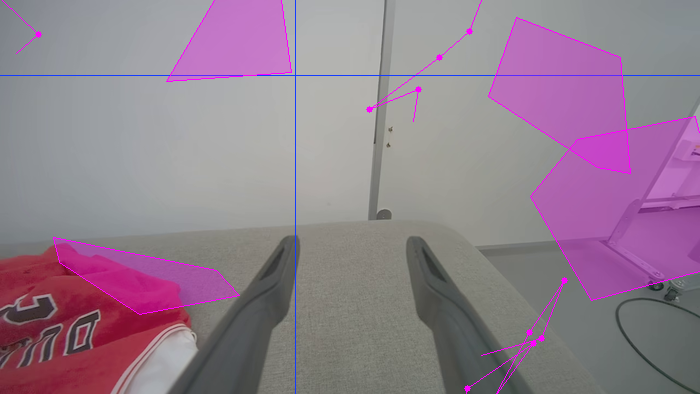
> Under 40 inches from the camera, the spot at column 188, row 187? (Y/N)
Y
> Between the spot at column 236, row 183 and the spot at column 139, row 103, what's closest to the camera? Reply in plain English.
That's the spot at column 139, row 103.
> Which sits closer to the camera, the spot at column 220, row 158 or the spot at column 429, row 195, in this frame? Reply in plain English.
The spot at column 220, row 158, I think.
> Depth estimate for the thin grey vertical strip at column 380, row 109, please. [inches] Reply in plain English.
The depth is 22.4 inches.
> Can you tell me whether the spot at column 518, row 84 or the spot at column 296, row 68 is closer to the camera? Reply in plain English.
That's the spot at column 296, row 68.
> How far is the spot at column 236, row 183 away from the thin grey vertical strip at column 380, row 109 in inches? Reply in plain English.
Best guess: 13.7 inches.
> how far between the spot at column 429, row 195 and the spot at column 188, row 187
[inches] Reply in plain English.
It's about 22.6 inches.
